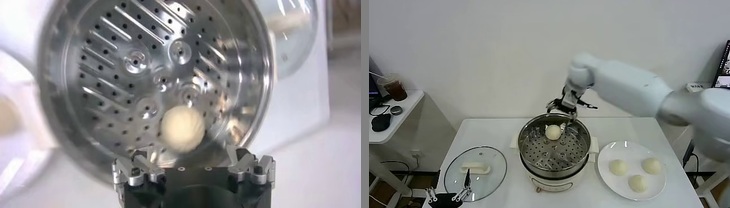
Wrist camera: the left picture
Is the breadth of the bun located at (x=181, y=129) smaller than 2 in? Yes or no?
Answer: No
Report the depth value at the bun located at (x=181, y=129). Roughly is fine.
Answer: The z-distance from the camera to the bun located at (x=181, y=129) is 28 cm.
